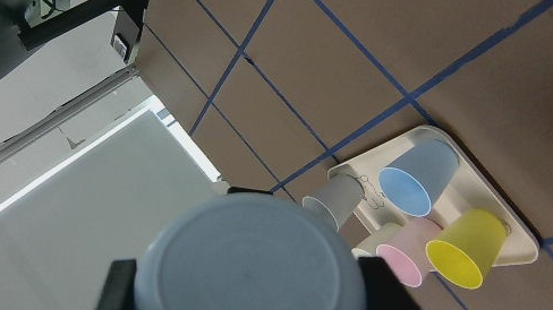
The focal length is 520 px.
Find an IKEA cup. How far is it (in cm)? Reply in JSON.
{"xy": [462, 251], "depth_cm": 64.2}
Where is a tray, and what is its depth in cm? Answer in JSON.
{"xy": [468, 191], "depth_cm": 69.5}
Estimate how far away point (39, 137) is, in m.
1.258
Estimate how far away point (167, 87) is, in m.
1.303
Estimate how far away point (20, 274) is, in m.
2.233
